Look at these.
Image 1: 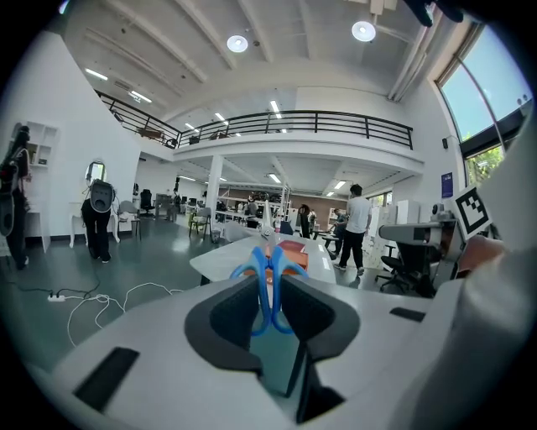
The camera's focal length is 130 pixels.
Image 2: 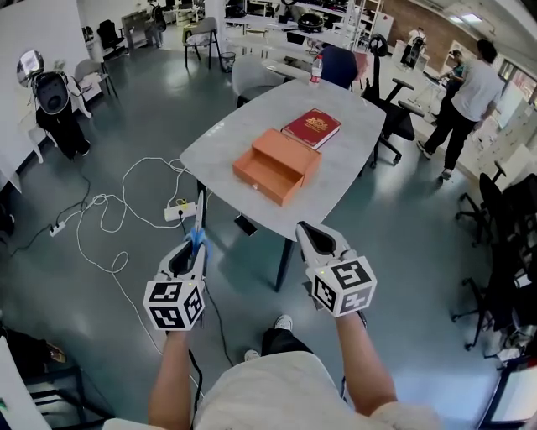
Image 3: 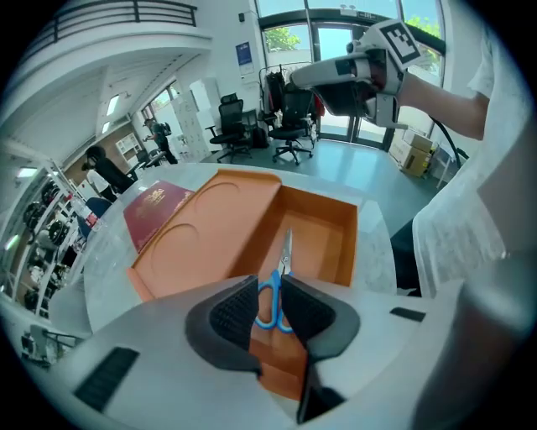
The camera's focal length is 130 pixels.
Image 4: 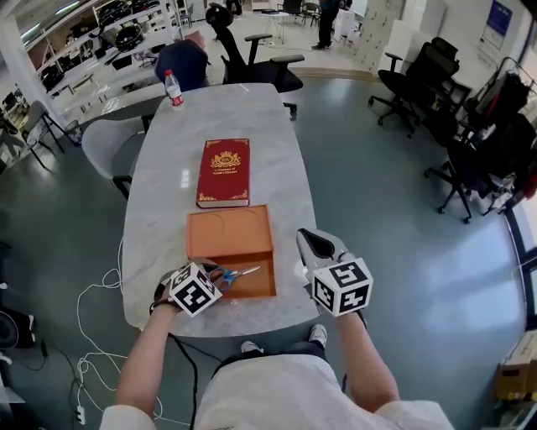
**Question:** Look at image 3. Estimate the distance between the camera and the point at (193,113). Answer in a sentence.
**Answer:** Along the camera's viewing axis, the point at (193,113) is 2.28 meters out.

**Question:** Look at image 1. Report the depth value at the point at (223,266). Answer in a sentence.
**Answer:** Looking through the camera, the point at (223,266) is about 0.54 meters away.

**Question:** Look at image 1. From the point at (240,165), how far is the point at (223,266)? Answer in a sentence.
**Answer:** As the crow flies, the point at (240,165) to the point at (223,266) is 5.10 meters.

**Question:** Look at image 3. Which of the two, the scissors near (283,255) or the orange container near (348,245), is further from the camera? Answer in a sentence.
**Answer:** In terms of distance to the camera, between the scissors near (283,255) and the orange container near (348,245) the larger belongs to the scissors.

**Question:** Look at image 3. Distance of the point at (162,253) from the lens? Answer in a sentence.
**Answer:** The point at (162,253) is at a depth of 0.14 meters.

